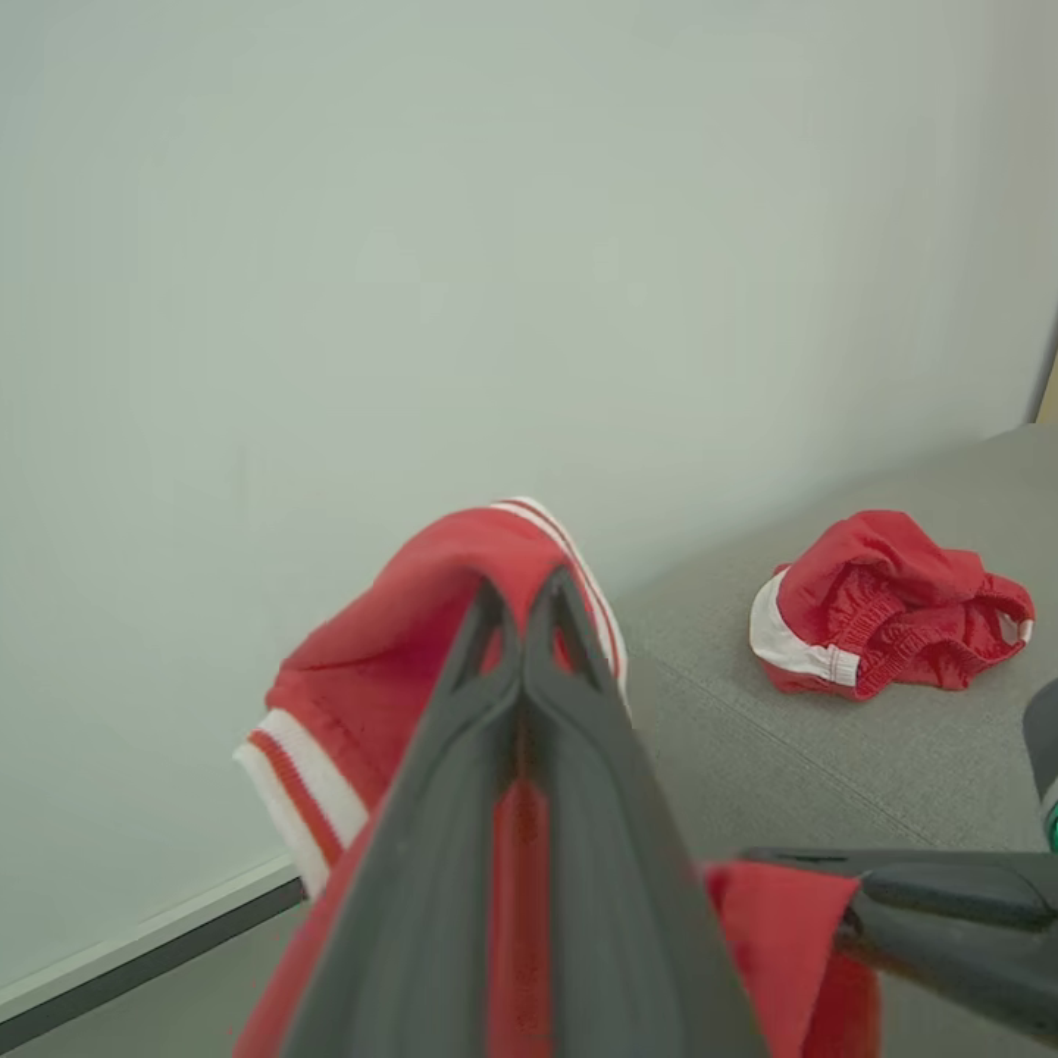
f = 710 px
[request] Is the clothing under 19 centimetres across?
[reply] yes
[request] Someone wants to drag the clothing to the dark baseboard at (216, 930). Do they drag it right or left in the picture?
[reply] left
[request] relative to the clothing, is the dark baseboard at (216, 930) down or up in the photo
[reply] down
